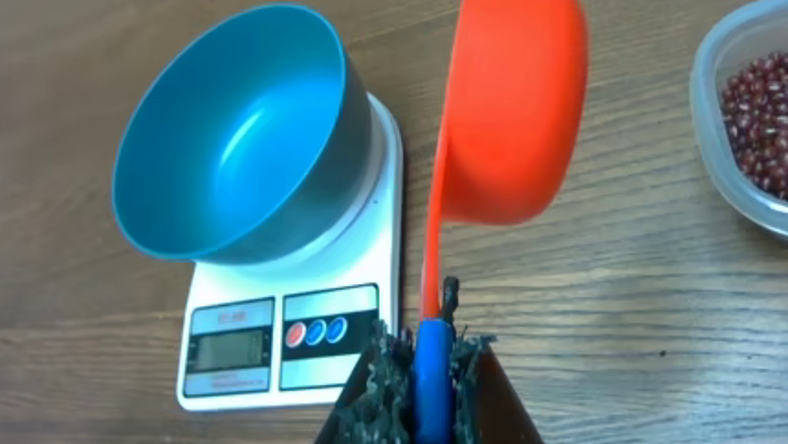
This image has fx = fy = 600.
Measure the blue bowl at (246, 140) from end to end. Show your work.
Physical size ~ 16.7 cm
Edges: (114, 206), (361, 86)
Size in the image = sqrt((361 - 114)**2 + (206 - 86)**2) = 275 px
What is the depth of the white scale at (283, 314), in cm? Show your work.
Physical size ~ 18.6 cm
Edges: (186, 408), (402, 199)
Size in the image = sqrt((402 - 186)**2 + (408 - 199)**2) = 301 px
Depth = focal length * physical size / size in the image = 600 * 18.6 / 301 = 37.1 cm
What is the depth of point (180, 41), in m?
0.60
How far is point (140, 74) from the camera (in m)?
0.60
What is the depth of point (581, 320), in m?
0.31
